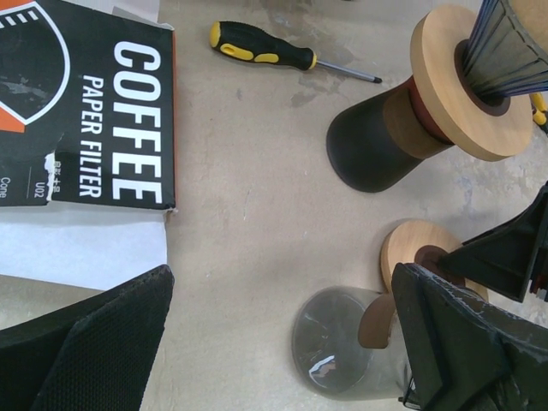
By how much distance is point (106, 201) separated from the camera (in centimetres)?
20.8

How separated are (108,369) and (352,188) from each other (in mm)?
291

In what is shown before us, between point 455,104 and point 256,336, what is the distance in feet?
0.71

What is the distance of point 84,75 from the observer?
22.8 cm

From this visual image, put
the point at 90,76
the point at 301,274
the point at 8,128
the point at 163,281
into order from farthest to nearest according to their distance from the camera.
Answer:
the point at 301,274, the point at 90,76, the point at 8,128, the point at 163,281

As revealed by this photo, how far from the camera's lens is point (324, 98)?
1.224ft

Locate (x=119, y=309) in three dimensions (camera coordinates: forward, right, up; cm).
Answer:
(10.4, -4.2, -2.8)

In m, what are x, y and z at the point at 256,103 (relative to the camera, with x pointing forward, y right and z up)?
(0.337, -0.015, 0.093)

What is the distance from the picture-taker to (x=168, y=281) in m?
0.14

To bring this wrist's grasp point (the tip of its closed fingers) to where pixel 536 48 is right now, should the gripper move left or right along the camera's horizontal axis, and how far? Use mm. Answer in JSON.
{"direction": "right", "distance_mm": 130}

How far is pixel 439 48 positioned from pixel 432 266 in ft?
0.66

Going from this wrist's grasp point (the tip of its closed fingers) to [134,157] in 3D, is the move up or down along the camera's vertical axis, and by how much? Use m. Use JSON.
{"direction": "up", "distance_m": 0.054}

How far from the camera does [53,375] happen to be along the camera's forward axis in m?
0.08

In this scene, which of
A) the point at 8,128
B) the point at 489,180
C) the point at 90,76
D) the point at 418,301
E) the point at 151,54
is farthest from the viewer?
the point at 489,180

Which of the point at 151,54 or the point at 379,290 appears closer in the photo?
the point at 151,54

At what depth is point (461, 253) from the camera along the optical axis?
1.077ft

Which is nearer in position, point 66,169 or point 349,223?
point 66,169

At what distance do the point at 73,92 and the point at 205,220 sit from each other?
120mm

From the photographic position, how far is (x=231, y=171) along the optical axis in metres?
0.31

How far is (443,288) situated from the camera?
10.5 centimetres

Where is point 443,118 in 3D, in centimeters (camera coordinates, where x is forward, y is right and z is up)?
(22.6, 10.9, 5.6)

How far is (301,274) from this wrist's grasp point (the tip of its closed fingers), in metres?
0.17

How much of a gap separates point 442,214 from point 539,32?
0.26m

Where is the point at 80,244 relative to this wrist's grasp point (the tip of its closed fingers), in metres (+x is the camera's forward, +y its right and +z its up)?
(0.064, -0.113, 0.004)

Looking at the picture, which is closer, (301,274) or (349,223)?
(301,274)

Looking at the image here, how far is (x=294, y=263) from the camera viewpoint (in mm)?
310

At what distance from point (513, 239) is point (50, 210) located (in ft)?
1.10
